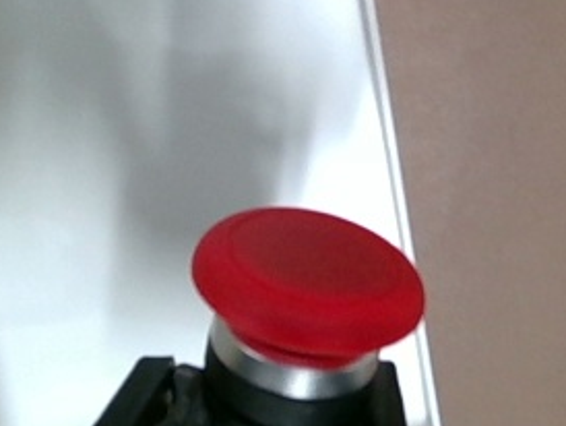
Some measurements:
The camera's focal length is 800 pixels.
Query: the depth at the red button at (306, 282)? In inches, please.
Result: Roughly 5.1 inches.
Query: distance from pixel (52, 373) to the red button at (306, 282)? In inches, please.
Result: Around 5.4 inches, point to point.
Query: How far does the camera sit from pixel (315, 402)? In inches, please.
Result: About 5.1 inches from the camera.
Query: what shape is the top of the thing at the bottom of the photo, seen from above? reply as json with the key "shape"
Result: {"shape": "round"}
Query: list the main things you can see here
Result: a button with a metal collar, black gripper parts, a pale shiny panel, a brown surface
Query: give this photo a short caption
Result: push button by a shiny panel
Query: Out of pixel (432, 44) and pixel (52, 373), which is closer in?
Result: Pixel (52, 373) is nearer the lens.
